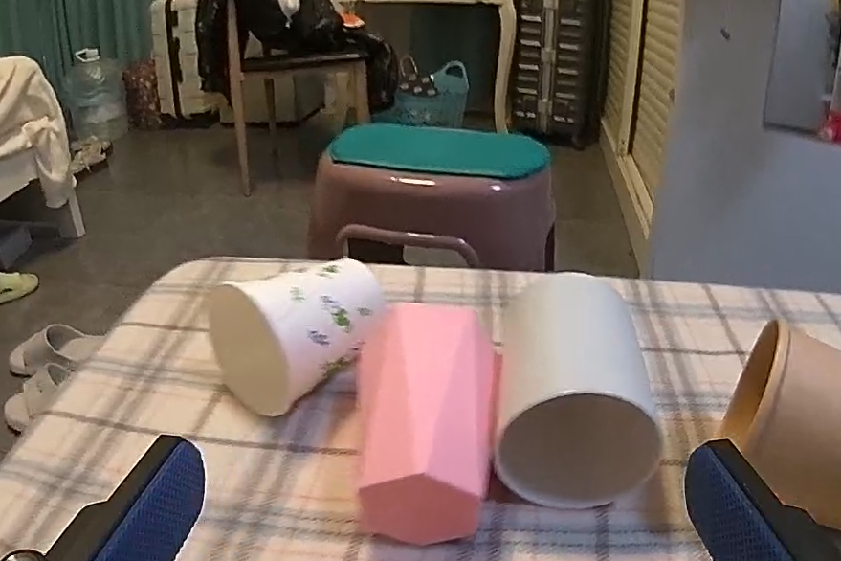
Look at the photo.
The width of the plain white cup at x=573, y=386 is 2.5 inches.
Ranking the plain white cup at x=573, y=386 and the white leaf-print cup at x=291, y=333 by depth, the farther comes out as the white leaf-print cup.
The camera is separated from the brown paper cup at x=828, y=426 by 7.5 inches.
In the depth comparison of the white cabinet and the pink faceted cup at x=432, y=417, the closer one is the pink faceted cup.
The pink faceted cup at x=432, y=417 measures 2.1 inches across.
From the viewpoint of this photo, the teal seat is 31.5 inches away.
